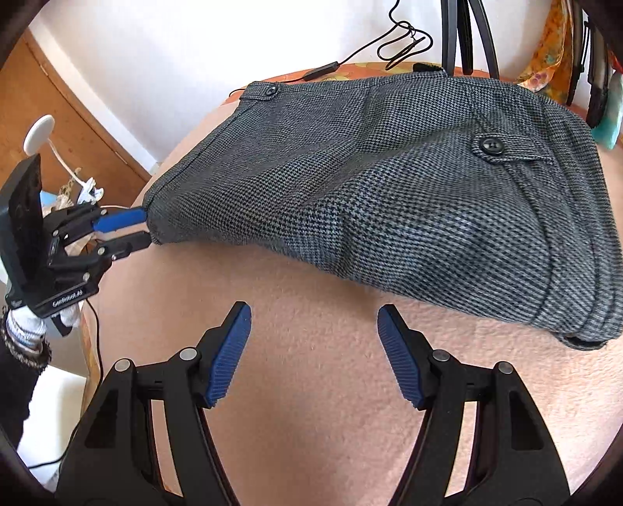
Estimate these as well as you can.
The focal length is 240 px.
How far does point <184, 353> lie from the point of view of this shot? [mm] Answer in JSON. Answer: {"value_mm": 68}
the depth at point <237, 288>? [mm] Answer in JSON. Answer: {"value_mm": 165}
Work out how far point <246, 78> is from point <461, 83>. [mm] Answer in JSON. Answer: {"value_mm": 497}
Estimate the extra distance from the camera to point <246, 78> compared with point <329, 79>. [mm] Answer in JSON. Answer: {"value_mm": 147}
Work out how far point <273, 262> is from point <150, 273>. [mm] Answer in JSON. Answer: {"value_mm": 159}
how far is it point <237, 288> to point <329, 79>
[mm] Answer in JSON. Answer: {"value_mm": 331}
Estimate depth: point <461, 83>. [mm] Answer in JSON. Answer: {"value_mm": 140}
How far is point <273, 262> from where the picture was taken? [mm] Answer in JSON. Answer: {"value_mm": 167}
